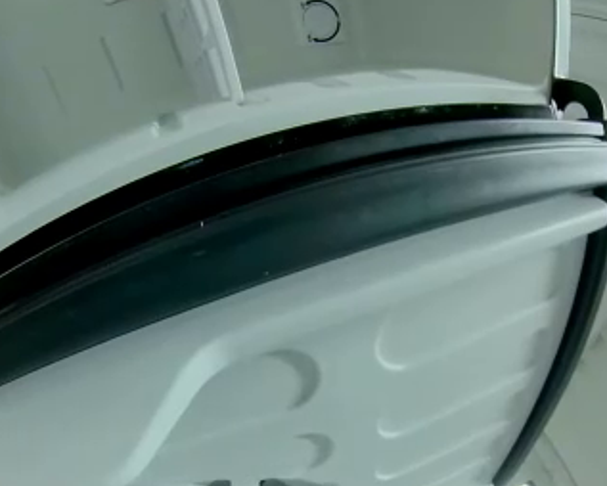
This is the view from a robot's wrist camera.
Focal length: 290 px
Say whether the door at (385, 375) is located less than 100mm from the camera that shot this. Reply YES or NO.
Answer:
NO
Camera distance of the spot at pixel (242, 372) in mm?
Answer:
110mm
What's the z-distance of the spot at pixel (71, 416) from the camera in mm?
Answer:
59mm
The spot at pixel (263, 199) is how far from the camera in mm?
Answer:
92mm
Compute the depth difference, the spot at pixel (487, 282) minus the spot at pixel (133, 389). Report lengths in mm.
Answer:
76mm
How far off is the spot at pixel (359, 87) from whoever took this picture in mm?
Answer:
144mm
Taking depth into account, what's the distance between the spot at pixel (71, 416) and the door at (385, 375) in mm?
Answer:
140mm
